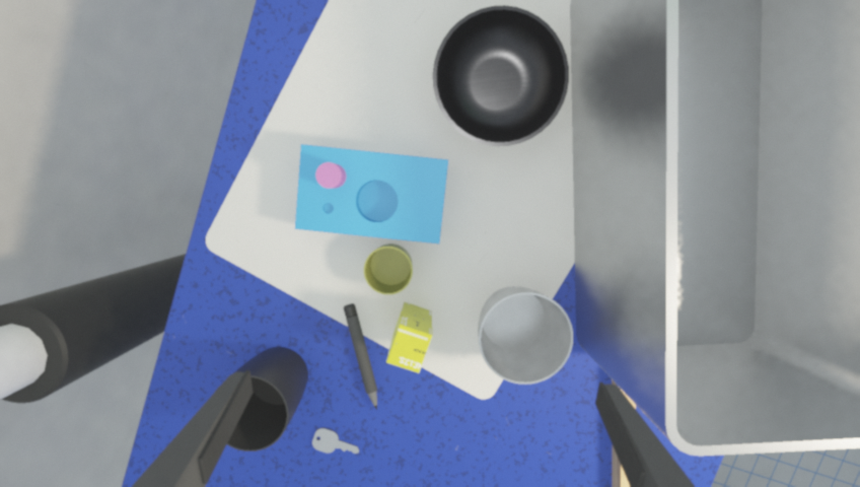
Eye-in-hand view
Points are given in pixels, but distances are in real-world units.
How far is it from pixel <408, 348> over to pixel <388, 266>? Around 9.0 cm.
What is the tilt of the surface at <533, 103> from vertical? Around 53 deg.
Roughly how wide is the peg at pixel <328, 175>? Around 2.0 cm.
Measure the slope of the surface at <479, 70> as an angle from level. Around 0 deg.
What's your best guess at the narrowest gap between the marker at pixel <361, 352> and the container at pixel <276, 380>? Around 4.6 cm.
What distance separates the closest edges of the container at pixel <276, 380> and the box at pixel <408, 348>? Around 8.1 cm.
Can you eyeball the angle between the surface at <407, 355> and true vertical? Around 90 deg.
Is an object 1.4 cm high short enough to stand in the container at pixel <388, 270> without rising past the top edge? Yes.
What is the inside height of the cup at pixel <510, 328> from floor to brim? Around 5.9 cm.
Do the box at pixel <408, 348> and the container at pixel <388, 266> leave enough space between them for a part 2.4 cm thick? No.
